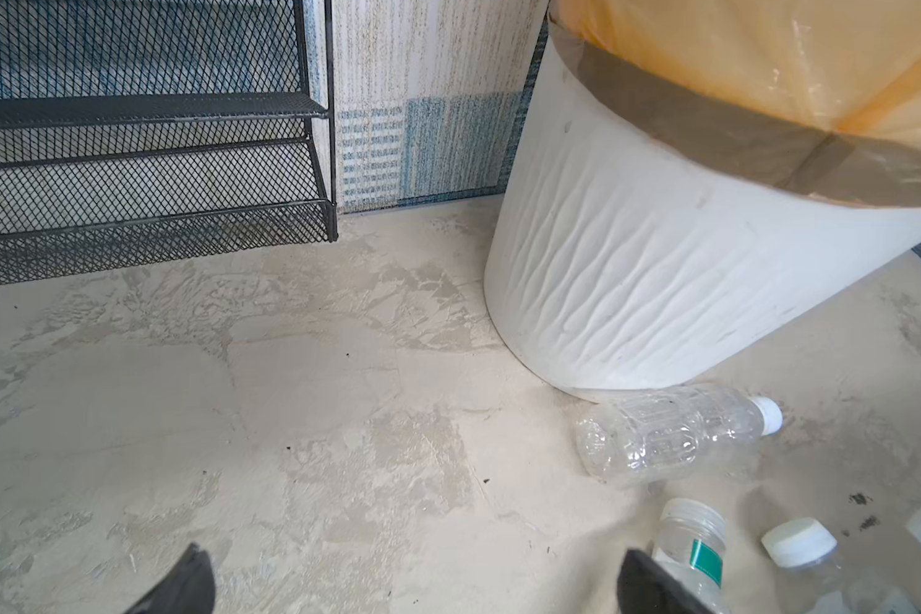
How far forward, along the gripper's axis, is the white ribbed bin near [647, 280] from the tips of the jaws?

16.7 cm

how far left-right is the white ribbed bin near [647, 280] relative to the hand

13.9 cm right

